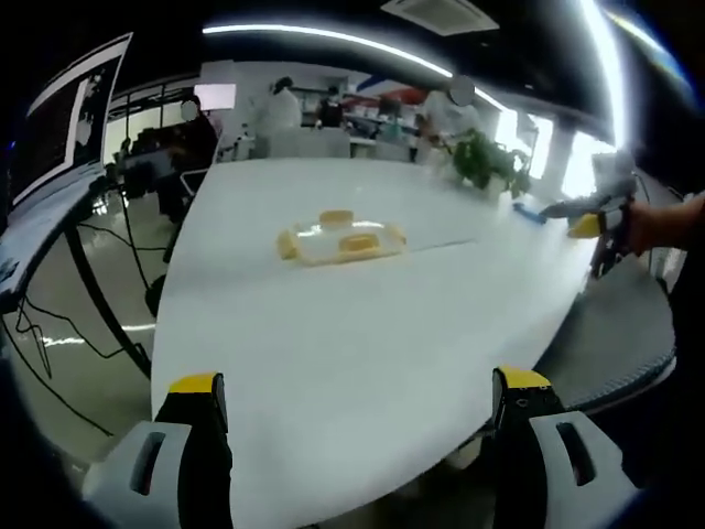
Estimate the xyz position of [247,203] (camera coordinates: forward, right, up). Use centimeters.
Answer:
(47.1, -25.2, 13.7)

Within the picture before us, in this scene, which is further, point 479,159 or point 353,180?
point 479,159

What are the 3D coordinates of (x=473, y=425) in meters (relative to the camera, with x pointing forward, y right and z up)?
(0.145, 0.096, -0.136)

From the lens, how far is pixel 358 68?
155.98 inches

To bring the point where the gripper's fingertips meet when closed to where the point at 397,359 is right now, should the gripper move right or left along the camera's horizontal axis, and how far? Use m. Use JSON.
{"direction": "right", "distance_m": 0.038}

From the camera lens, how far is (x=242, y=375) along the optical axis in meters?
0.163

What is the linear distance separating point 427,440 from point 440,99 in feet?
6.654

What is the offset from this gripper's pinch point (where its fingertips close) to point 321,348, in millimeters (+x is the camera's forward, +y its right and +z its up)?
(78, -32, -26)

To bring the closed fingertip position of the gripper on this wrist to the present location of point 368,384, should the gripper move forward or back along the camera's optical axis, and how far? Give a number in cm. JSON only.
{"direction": "forward", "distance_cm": 5.3}

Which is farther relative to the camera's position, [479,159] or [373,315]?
[479,159]

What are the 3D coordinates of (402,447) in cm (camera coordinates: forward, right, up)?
(13.1, 3.2, -13.5)

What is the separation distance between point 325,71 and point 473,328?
576.3cm

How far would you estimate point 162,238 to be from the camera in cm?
156.7

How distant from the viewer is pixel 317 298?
10.15 inches

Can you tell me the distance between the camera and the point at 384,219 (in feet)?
1.569

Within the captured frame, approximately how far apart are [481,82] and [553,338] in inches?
230.87

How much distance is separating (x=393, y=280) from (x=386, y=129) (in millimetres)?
4591

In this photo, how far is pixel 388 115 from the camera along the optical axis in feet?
13.708

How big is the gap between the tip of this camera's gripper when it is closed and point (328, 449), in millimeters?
81

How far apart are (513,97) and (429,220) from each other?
18.899 ft

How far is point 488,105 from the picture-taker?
4228 mm

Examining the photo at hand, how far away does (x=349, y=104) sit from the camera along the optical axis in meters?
4.469

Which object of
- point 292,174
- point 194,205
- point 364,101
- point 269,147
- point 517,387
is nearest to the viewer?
point 517,387

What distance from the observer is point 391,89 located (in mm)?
4553

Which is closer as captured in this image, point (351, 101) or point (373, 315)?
point (373, 315)

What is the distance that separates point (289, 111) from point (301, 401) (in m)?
2.621

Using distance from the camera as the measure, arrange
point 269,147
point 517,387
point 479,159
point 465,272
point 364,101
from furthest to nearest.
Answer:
point 364,101
point 269,147
point 479,159
point 465,272
point 517,387
